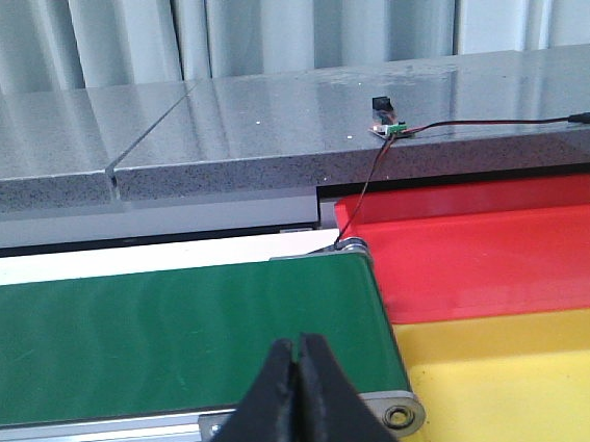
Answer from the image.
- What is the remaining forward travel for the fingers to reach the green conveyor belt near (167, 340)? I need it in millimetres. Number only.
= 178
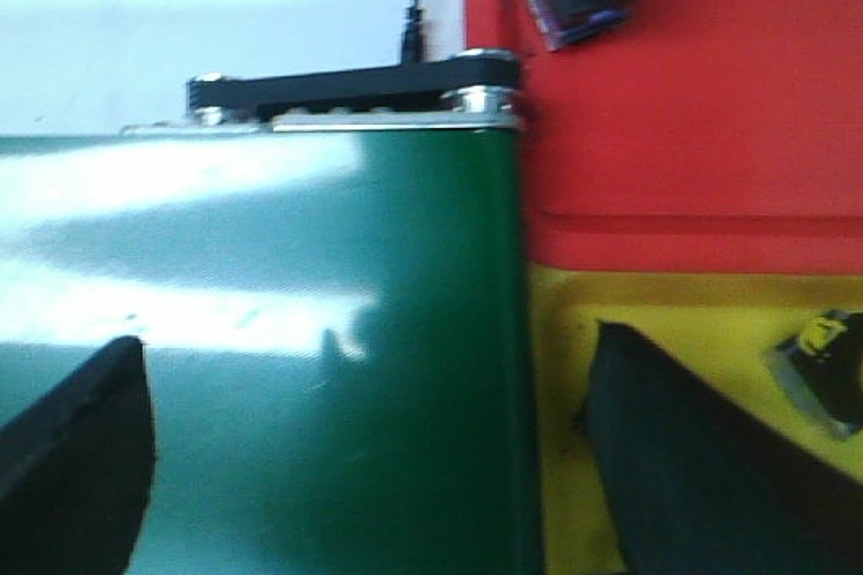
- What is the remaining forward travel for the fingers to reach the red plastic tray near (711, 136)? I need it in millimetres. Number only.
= 203
